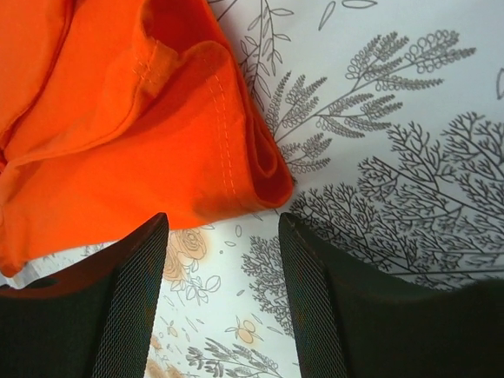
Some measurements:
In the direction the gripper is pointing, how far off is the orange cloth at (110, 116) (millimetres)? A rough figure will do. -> Approximately 42 millimetres.
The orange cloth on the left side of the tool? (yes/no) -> Yes.
